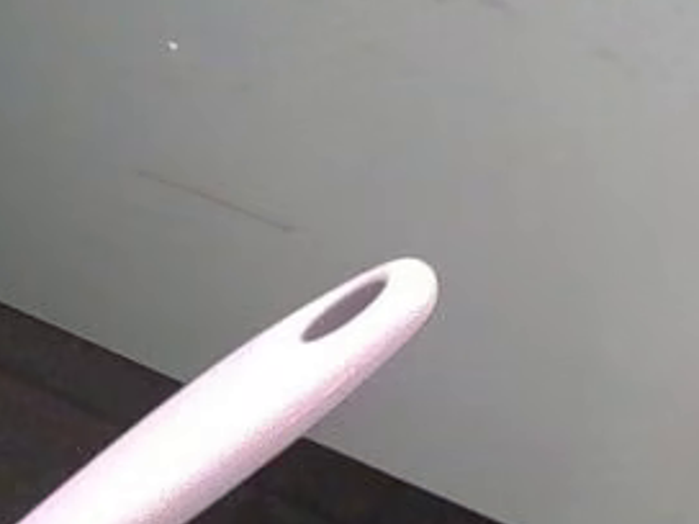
Camera-to-spoon handle near (163, 458) range? 0.109 m.
How much is the distance from the spot at pixel (78, 432) to the spoon handle near (163, 458)? 0.255 m.
Determine the distance from the spot at pixel (296, 122) to the spot at pixel (381, 134). 0.059 m.
